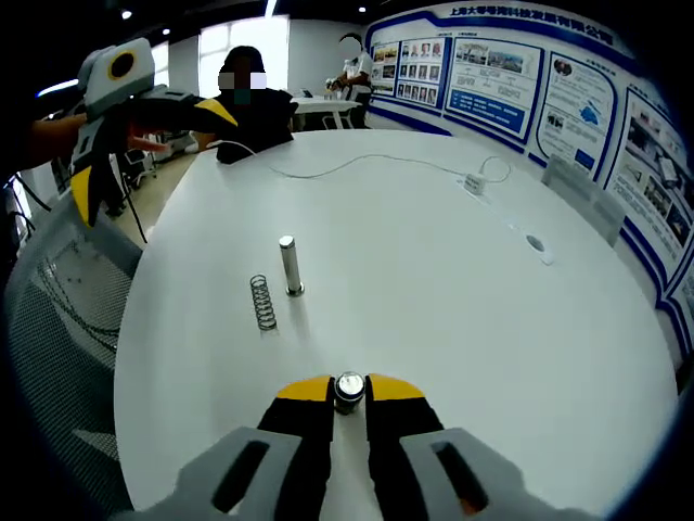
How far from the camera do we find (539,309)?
201mm

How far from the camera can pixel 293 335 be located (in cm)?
17.4

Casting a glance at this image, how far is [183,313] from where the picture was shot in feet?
0.573

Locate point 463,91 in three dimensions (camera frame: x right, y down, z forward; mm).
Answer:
(1279, -2010, 1779)

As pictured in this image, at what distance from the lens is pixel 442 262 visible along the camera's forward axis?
24.6cm

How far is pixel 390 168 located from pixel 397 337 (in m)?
0.374

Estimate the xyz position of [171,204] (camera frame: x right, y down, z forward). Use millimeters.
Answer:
(-336, -121, 321)

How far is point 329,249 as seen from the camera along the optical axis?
0.817ft

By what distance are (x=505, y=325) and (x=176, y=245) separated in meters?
0.404

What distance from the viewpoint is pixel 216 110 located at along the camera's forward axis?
12.4 centimetres

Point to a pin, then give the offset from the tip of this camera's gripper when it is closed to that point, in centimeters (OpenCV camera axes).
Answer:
(349, 384), offset (-0.5, 0.1, -1.2)

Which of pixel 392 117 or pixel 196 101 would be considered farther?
pixel 392 117

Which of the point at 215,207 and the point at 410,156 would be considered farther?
the point at 410,156

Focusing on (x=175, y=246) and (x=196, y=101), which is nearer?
(x=196, y=101)

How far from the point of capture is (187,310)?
17.7cm

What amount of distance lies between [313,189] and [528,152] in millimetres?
2206

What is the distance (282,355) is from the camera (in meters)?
0.161

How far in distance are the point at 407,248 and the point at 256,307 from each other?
0.174 metres
